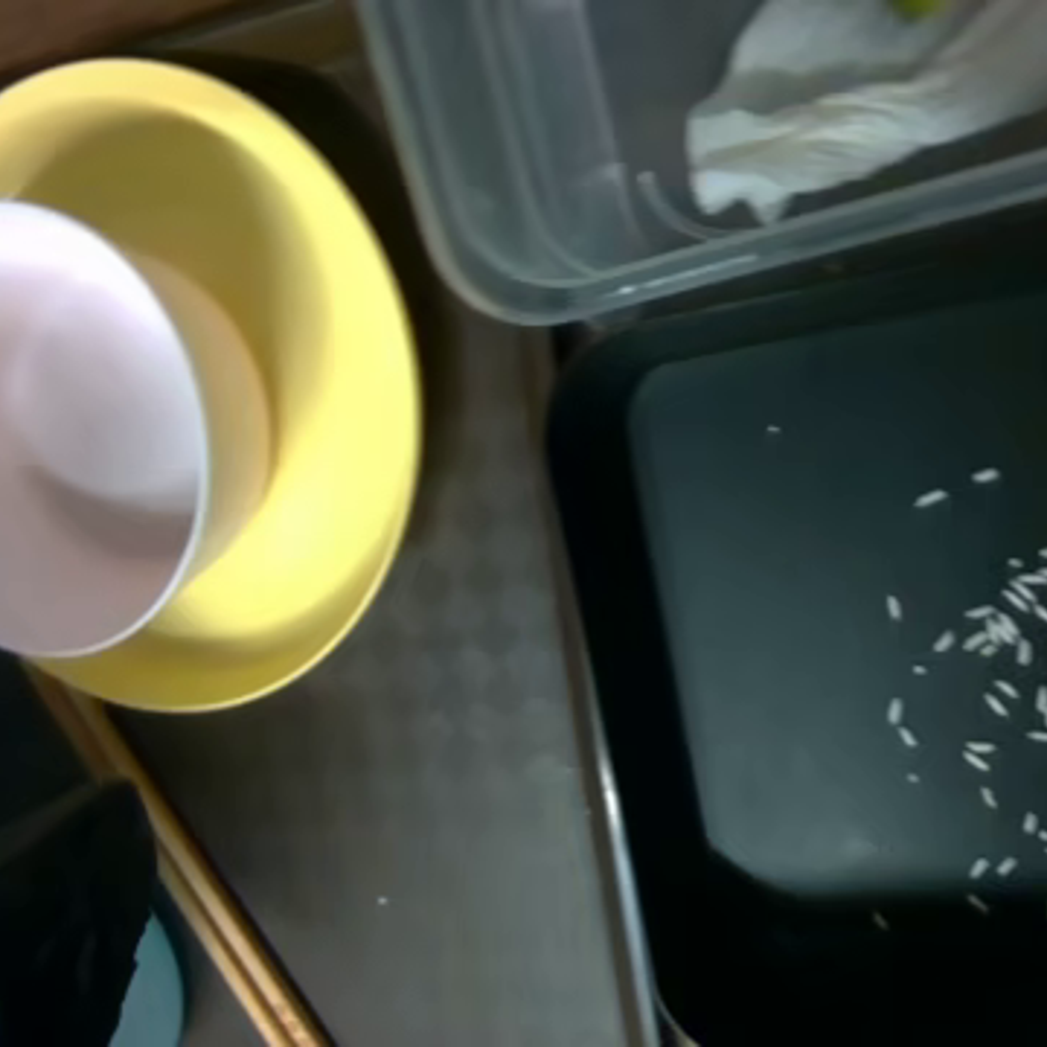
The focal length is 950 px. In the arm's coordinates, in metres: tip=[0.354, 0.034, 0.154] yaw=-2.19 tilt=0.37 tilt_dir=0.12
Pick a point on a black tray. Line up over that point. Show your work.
Black tray: pixel (789, 583)
Where the gripper would land: (765, 558)
Gap right in the image ≈ 0.007 m
Gap up in the image ≈ -0.006 m
Image right, in the arm's axes = (cos(yaw), sin(yaw)) = (cos(-2.19), sin(-2.19)) = (-0.580, -0.814)
Image up, in the arm's axes = (-sin(yaw), cos(yaw)) = (0.814, -0.580)
Move = gap right · image right + gap up · image up = 0.007 · (-0.580, -0.814) + (-0.006) · (0.814, -0.580) = (-0.009, -0.002) m
Goal = tip + move = (0.354, 0.034) + (-0.009, -0.002) = (0.345, 0.032) m
Distance to move = √((-0.009)² + (-0.002)²) = 0.009 m
Lined up before moving (within 0.02 m)? 0.009 < 0.02, so yes
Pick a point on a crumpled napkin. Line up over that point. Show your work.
Crumpled napkin: pixel (850, 106)
Where the gripper would land: (765, 558)
Gap right in the image ≈ 0.019 m
Gap up in the image ≈ 0.107 m
Image right, in the arm's axes = (cos(yaw), sin(yaw)) = (cos(-2.19), sin(-2.19)) = (-0.580, -0.814)
Image up, in the arm's axes = (-sin(yaw), cos(yaw)) = (0.814, -0.580)
Move = gap right · image right + gap up · image up = 0.019 · (-0.580, -0.814) + 0.107 · (0.814, -0.580) = (0.076, -0.078) m
Goal = tip + move = (0.354, 0.034) + (0.076, -0.078) = (0.430, -0.044) m
Distance to move = √(0.076² + (-0.078)²) = 0.109 m
Lined up before moving (within 0.02 m)? 0.109 ≥ 0.02, so no
